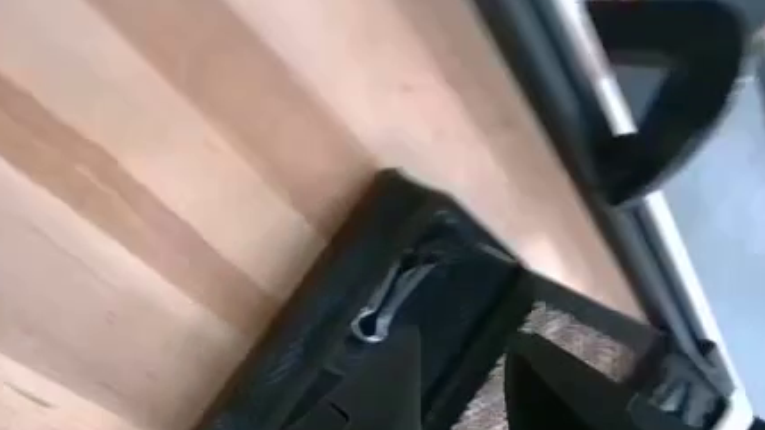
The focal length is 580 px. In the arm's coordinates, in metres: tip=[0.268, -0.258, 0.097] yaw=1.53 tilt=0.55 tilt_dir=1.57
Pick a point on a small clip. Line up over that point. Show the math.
Small clip: at (387, 307)
Spot straight below the gripper: (288, 217)
Error right in the image ~ 0.030 m
Error up in the image ~ -0.035 m
Image right, in the arm's axes = (cos(yaw), sin(yaw)) = (cos(1.53), sin(1.53)) = (0.041, 0.999)
Image up, in the arm's axes = (-sin(yaw), cos(yaw)) = (-0.999, 0.041)
Move = error right * image right + error up * image up = 0.030 * (0.041, 0.999) + (-0.035) * (-0.999, 0.041) = (0.036, 0.029) m
Goal = tip + move = (0.268, -0.258) + (0.036, 0.029) = (0.304, -0.229) m
Length of the move = sqrt(0.036**2 + 0.029**2) = 0.046 m
Lined up before the move (within 0.02 m)? 0.046 >= 0.02, so no
